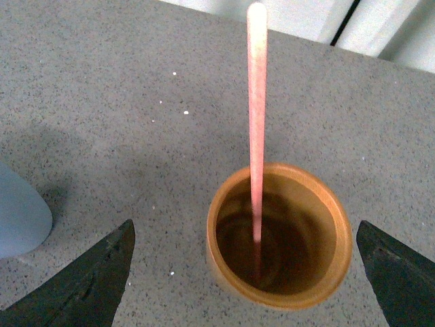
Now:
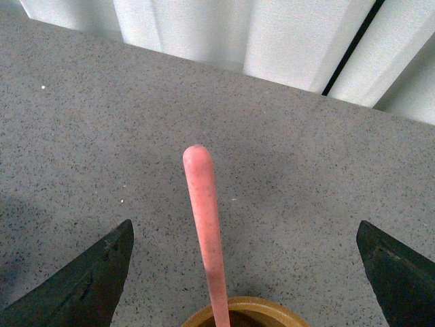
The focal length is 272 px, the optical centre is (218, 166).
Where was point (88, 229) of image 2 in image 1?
[124, 155]
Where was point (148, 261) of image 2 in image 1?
[177, 181]
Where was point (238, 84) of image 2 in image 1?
hidden
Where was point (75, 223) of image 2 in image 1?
[112, 150]
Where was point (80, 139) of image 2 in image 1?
[110, 81]
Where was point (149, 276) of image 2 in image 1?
[179, 193]
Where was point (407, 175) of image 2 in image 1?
[404, 115]
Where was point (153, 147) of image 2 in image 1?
[177, 89]
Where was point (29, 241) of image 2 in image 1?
[75, 164]
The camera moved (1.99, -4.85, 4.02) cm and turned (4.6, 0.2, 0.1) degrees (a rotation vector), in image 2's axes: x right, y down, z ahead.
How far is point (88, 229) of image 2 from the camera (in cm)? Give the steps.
Match in image 1: (124, 155)
Lens distortion: small
Corrected for the turn = (124, 155) rotated by (-4.6, -0.2, -0.1) degrees = (123, 177)
Disparity in y = 177 − 229 = -52 px
Pixels from centre = 177 − 166 = 11 px
Depth = (focal length × move down − pixels from centre × move ahead) / disparity = (272 × (-4.85) − 11 × 4.02) / (-52) = (-1319.2 − 44.22) / (-52) = -1363.42 / (-52) = 26.2 cm
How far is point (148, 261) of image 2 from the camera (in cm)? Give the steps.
Match in image 1: (177, 181)
Lens distortion: small
Corrected for the turn = (177, 181) rotated by (-4.6, -0.2, -0.1) degrees = (176, 203)
Disparity in y = 203 − 261 = -58 px
Pixels from centre = 203 − 166 = 37 px
Depth = (focal length × move down − pixels from centre × move ahead) / disparity = (272 × (-4.85) − 37 × 4.02) / (-58) = (-1319.2 − 148.74) / (-58) = -1467.94 / (-58) = 25.3 cm
